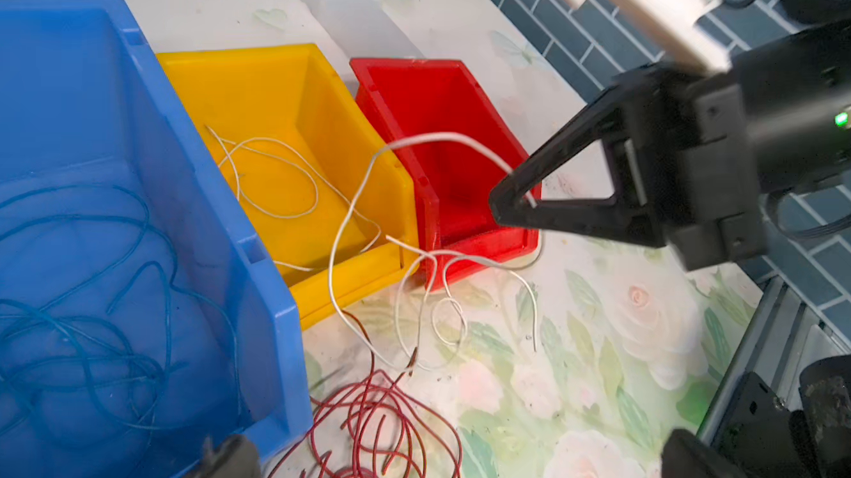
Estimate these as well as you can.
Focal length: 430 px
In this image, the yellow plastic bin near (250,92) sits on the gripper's left.
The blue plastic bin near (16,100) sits 29.2 centimetres from the gripper's fingertips.
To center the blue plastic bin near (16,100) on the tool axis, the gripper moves 23.8 centimetres to the left and 2.7 centimetres up.
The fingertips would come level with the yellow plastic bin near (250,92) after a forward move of 25.4 centimetres.
